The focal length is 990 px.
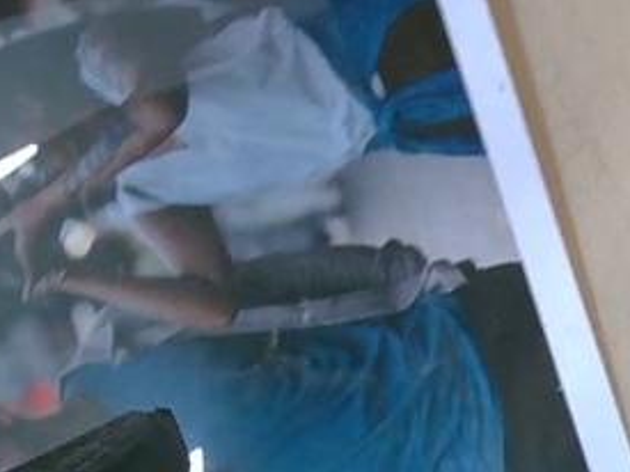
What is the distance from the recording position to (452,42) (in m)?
0.35

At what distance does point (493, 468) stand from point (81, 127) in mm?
177

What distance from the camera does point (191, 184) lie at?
1.119 ft

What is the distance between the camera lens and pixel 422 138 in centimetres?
34.3

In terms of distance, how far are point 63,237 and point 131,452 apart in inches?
8.35

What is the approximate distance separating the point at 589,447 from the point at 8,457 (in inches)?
7.43

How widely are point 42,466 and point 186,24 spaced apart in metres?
0.24

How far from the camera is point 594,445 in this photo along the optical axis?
0.33 meters

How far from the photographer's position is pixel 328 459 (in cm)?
33.1

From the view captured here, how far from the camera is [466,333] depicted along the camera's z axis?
336mm

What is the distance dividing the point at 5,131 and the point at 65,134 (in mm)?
18

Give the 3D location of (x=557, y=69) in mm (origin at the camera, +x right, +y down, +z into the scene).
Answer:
(89, -61, 351)

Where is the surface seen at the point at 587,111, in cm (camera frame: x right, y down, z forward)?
(10.0, -4.6, 35.0)

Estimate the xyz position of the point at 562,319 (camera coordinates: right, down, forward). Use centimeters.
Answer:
(8.7, 2.9, 33.6)

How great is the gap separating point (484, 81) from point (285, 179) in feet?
0.25

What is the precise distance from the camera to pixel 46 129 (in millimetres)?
342

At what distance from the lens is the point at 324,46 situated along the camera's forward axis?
0.35 meters

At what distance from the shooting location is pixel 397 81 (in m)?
0.34
